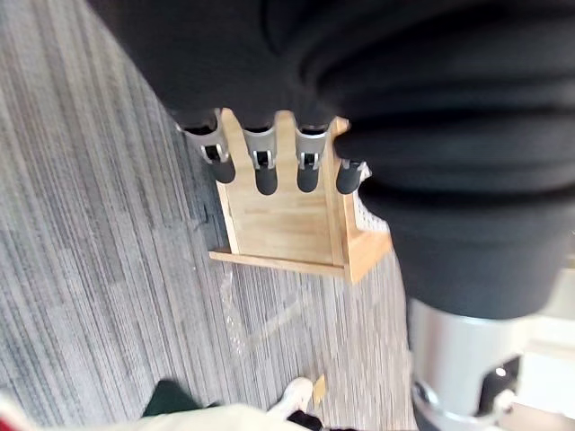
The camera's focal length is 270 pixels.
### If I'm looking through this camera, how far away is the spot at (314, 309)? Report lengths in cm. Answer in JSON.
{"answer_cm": 113.3}

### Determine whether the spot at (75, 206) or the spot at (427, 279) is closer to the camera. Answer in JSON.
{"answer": "spot at (427, 279)"}

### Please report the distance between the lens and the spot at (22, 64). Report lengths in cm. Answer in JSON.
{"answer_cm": 48.9}

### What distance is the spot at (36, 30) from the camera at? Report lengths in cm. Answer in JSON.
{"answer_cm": 49.8}

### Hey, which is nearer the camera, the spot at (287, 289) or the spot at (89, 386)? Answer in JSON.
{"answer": "spot at (89, 386)"}

